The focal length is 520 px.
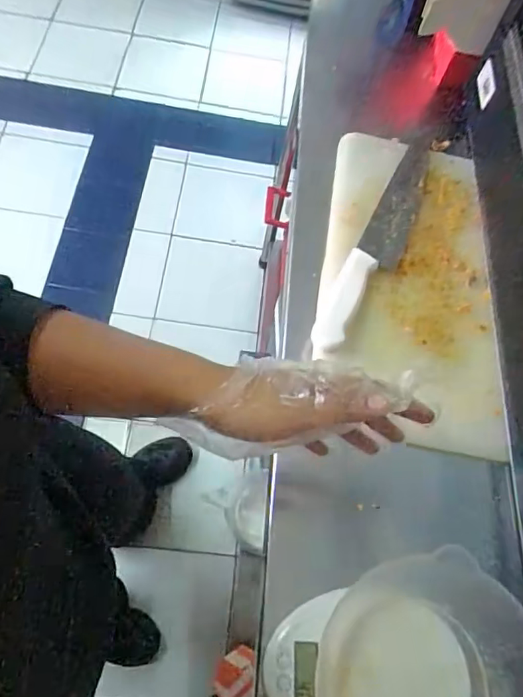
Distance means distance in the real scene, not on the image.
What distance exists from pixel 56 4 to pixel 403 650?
2.639 metres

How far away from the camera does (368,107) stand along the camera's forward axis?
1060 millimetres

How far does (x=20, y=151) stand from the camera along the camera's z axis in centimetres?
182.9

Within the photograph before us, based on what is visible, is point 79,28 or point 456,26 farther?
point 79,28

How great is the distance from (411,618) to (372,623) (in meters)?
0.030

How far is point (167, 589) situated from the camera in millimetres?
1255

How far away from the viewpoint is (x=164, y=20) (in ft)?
7.110

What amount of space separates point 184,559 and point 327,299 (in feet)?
3.102

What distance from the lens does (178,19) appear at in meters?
2.160

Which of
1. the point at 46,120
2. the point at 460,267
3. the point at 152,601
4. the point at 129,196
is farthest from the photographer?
the point at 46,120

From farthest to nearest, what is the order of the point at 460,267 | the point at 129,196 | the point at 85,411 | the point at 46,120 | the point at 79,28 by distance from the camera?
the point at 79,28, the point at 46,120, the point at 129,196, the point at 460,267, the point at 85,411

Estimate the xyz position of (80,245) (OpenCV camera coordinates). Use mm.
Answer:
(-572, -324, 1658)

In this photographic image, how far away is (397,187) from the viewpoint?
0.654 meters

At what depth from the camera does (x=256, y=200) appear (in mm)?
1764

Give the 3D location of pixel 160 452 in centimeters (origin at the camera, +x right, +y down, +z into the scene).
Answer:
(-24.4, 25.2, 127.3)

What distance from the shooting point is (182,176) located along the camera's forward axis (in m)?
1.837

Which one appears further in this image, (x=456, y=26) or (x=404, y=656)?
(x=456, y=26)

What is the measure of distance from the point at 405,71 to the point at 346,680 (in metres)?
0.945

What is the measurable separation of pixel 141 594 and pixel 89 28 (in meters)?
2.189

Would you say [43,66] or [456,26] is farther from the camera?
[43,66]

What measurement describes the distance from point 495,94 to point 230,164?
1.341 metres

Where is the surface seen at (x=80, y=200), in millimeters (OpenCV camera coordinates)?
(-611, -499, 1771)

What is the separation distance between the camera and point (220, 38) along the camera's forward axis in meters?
2.033
